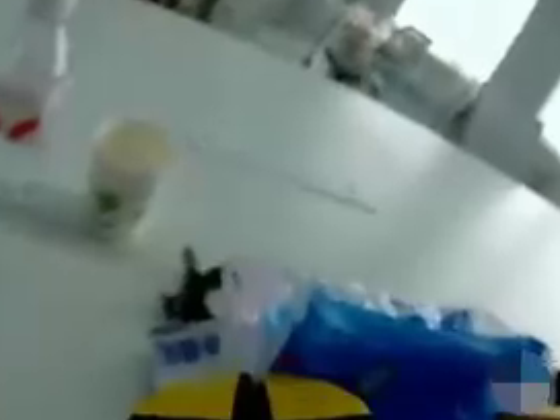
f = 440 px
- the depth at the small pale cup near (124,167)?
1. 29.2 centimeters
2. 16.1 centimeters
3. 52.8 centimeters
- 1.
- From this vantage point, how far off is the red label near (15,116)?
1. 49.3 centimeters
2. 25.6 centimeters
- 2.
- Tell me how far into the scene the surface at (353,11) sits, measured from the camera.
1. 154.1 centimeters
2. 641.1 centimeters
3. 314.3 centimeters
4. 75.5 centimeters
- 3.
- Which is closer to the camera if you compare the surface at (542,31) and the surface at (108,252)?
1. the surface at (542,31)
2. the surface at (108,252)
- 2.
- depth from camera for the surface at (318,252)
1. 97.4 centimeters
2. 47.8 centimeters
- 2.
- I'd like the distance from the camera to the surface at (328,54).
1. 294.3 centimeters
2. 540.8 centimeters
- 1.
- Depth reading at the surface at (501,276)?
1. 70.8 centimeters
2. 47.6 centimeters
3. 32.0 centimeters
4. 105.3 centimeters
- 1.
